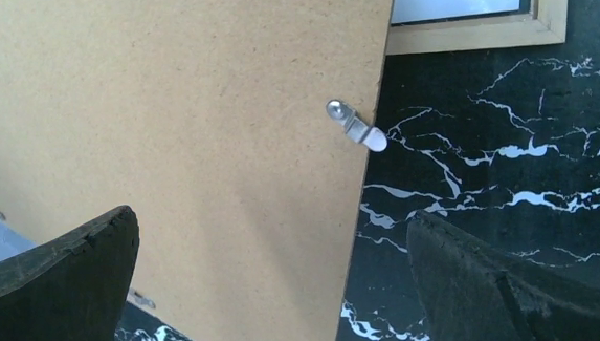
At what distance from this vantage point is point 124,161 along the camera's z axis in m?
0.210

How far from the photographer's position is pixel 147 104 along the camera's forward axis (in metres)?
0.182

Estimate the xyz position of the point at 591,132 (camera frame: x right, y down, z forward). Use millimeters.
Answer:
(183, -24, 291)

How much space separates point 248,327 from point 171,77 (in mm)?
124

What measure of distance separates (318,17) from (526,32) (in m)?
0.203

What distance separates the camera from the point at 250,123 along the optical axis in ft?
0.517

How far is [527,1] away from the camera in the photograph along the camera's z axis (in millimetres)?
280

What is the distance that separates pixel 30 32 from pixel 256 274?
0.499 feet

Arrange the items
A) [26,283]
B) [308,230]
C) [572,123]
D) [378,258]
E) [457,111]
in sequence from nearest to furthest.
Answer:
[26,283], [308,230], [572,123], [457,111], [378,258]

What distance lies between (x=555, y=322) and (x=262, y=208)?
0.115m

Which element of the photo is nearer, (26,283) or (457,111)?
(26,283)

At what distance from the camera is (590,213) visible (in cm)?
30.3

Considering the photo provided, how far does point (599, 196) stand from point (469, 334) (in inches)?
9.80

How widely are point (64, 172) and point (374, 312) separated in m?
0.275

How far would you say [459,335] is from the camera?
0.358 feet

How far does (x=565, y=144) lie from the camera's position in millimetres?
299

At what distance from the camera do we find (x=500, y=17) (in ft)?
0.961

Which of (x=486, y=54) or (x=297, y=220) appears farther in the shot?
(x=486, y=54)

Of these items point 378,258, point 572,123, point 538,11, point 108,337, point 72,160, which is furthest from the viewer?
point 378,258

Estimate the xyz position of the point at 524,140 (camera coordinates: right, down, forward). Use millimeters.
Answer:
(150, -21, 310)

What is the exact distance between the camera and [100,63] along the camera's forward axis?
0.186m

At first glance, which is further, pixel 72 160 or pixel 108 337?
pixel 72 160

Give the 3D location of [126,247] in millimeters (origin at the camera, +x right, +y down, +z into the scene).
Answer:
(-53, 23, 135)
